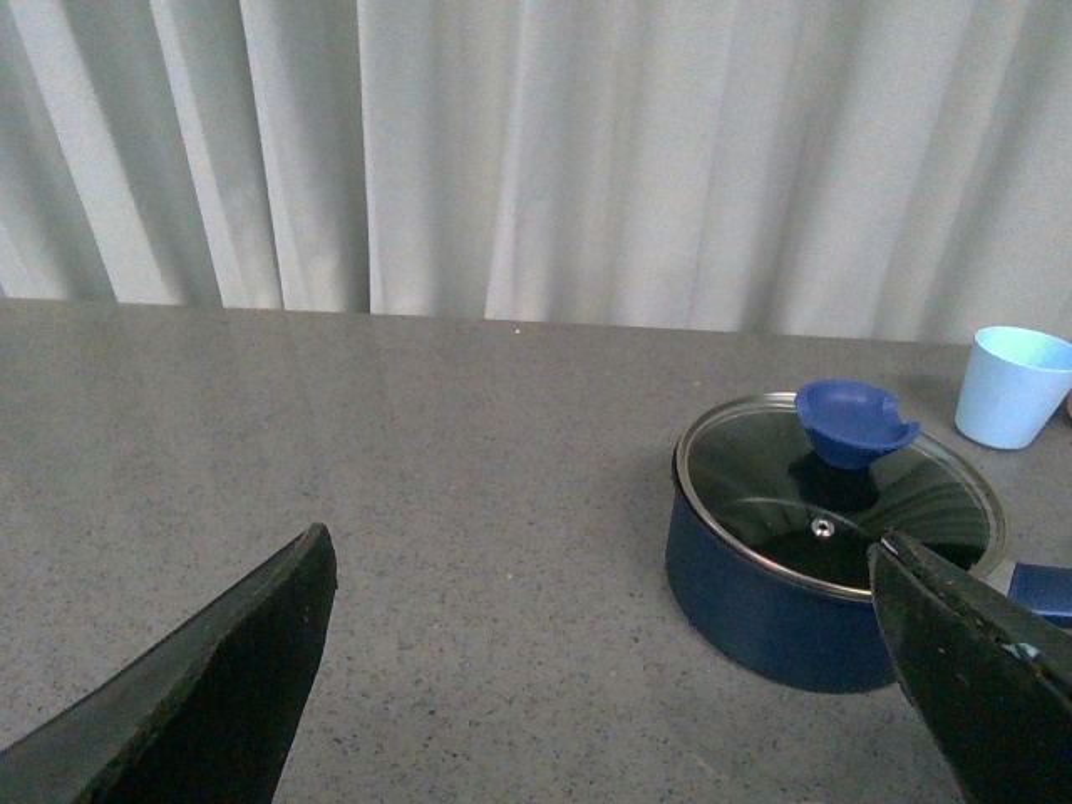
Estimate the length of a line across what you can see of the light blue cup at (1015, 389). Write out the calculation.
Physical span ≈ 10.4 cm
Opposite edges: (1000, 447), (1031, 331)
Span in the image = √((1031 - 1000)² + (447 - 331)²) = 120 px
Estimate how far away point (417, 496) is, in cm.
48.5
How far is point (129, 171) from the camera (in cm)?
67.8
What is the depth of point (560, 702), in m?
0.34
